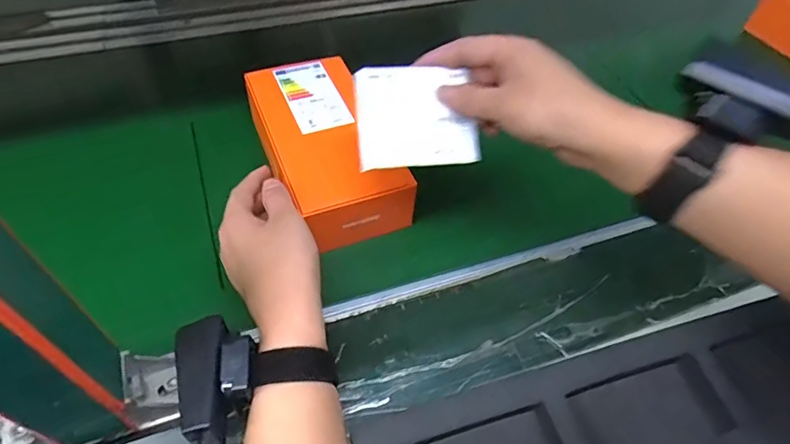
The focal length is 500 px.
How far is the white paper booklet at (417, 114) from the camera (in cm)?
36.2
